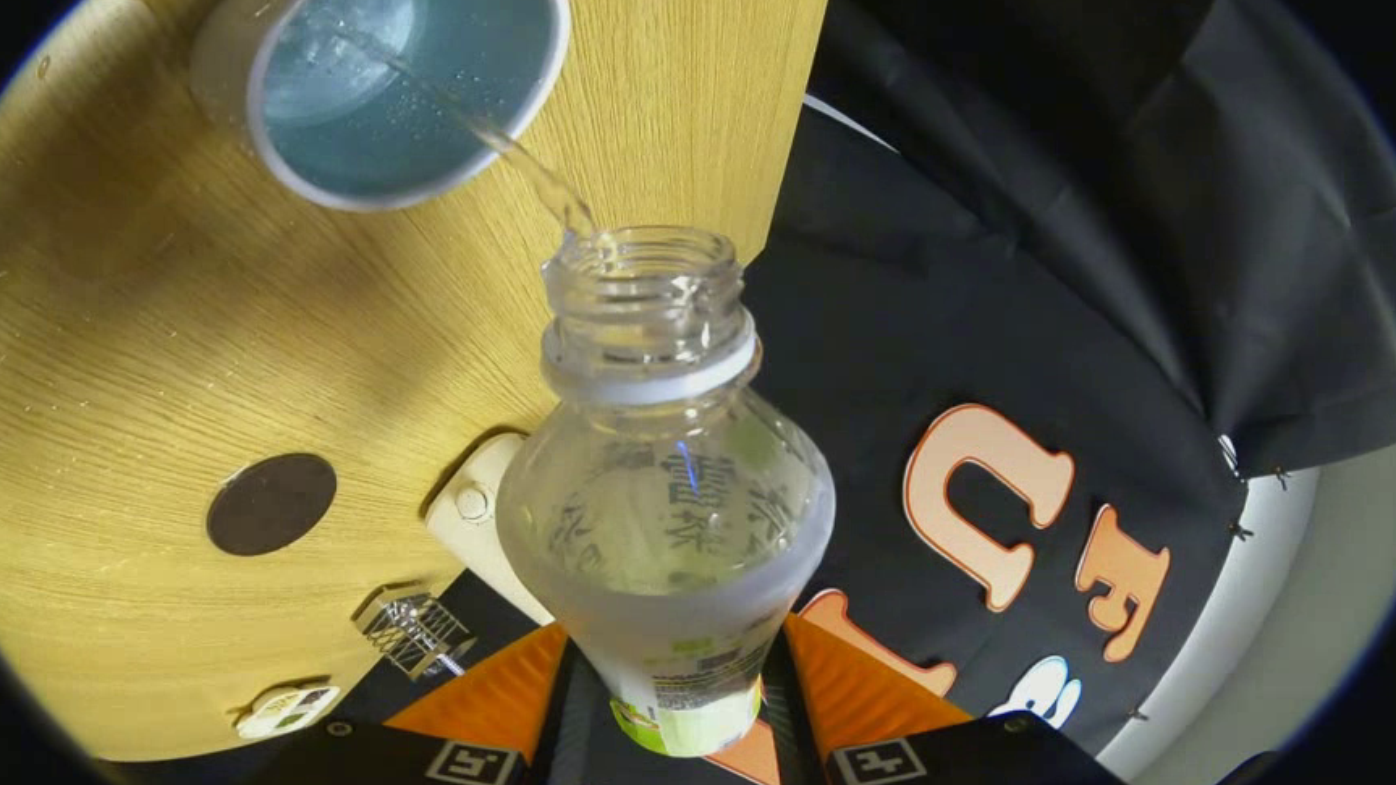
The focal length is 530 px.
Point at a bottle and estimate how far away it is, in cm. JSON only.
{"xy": [665, 504], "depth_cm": 8.0}
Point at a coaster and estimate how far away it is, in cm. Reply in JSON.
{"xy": [270, 504], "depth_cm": 27.3}
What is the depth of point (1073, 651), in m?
0.624
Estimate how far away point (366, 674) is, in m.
0.569
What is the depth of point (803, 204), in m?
0.865
